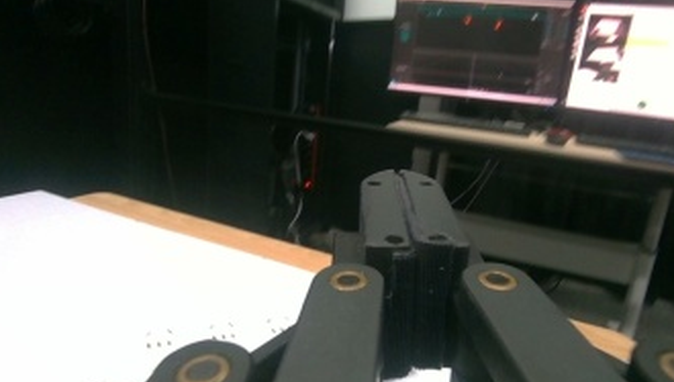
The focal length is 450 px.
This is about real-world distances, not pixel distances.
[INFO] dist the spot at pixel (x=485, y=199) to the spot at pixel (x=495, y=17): 0.84 meters.
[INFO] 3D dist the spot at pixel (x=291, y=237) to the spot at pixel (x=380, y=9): 1.23 meters.
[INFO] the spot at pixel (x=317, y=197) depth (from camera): 2.37 meters.
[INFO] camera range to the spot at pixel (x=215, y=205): 1.86 meters.
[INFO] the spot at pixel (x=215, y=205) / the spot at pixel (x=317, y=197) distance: 0.66 meters.
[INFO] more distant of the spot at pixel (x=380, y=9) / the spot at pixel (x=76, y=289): The spot at pixel (x=380, y=9).
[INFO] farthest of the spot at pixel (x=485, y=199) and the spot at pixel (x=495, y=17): The spot at pixel (x=485, y=199).
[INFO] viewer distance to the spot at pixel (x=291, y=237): 2.13 meters.
